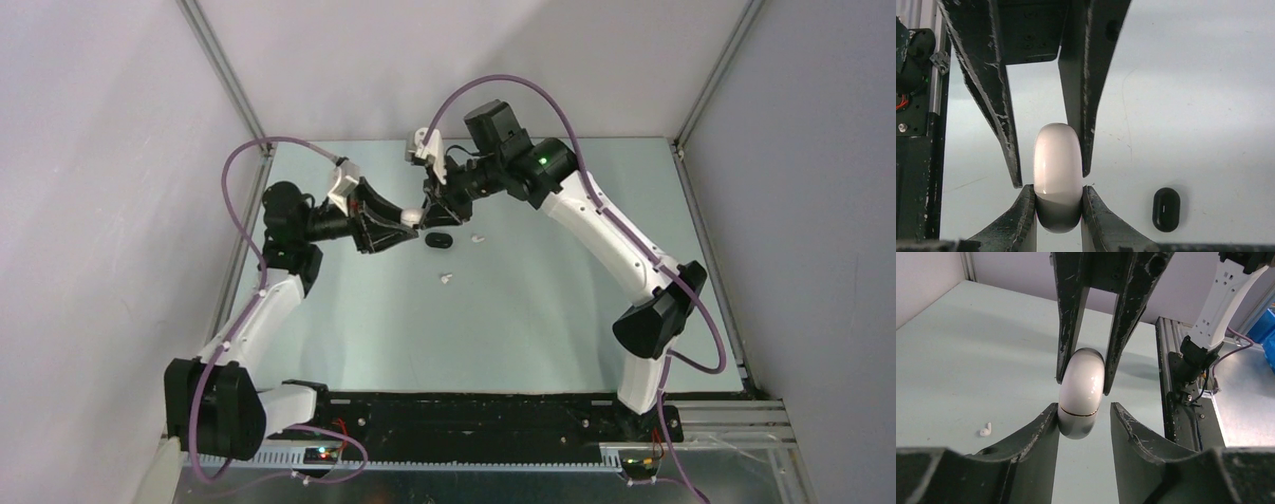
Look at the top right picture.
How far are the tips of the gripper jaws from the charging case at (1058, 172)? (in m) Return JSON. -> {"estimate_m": 0.028}
